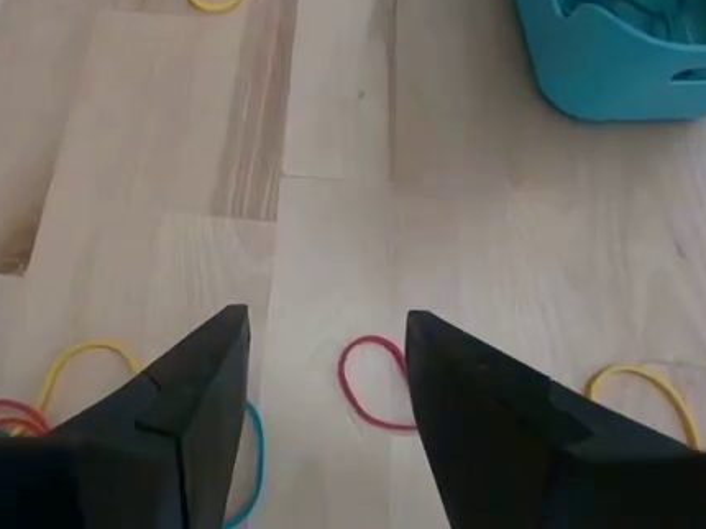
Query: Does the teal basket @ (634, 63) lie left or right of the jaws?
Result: right
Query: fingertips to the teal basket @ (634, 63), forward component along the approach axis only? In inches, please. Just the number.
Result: 4.0
